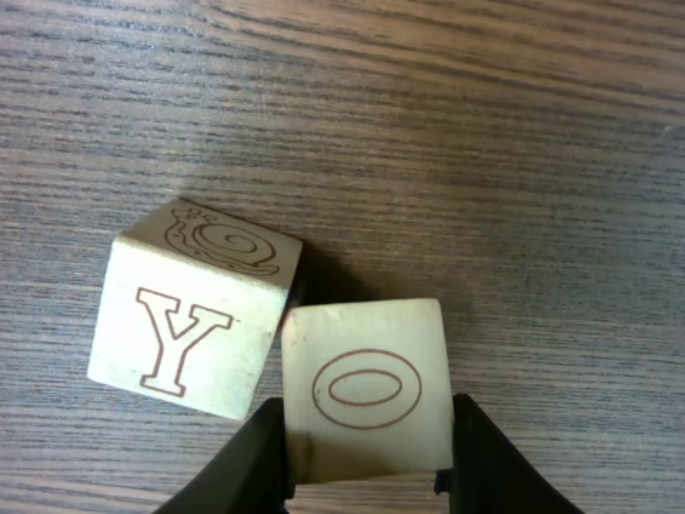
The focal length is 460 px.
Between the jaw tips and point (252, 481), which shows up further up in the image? The jaw tips
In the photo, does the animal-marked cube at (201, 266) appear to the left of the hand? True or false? True
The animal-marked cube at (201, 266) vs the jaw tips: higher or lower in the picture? Higher
